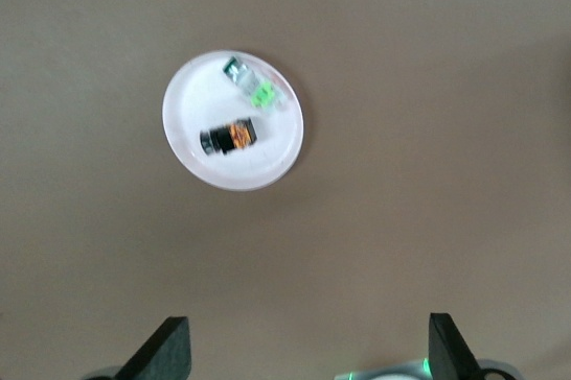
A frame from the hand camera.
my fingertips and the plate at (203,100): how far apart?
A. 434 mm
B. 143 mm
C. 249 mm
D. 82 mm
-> A.
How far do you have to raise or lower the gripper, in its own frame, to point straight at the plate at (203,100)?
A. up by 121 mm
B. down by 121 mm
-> A.
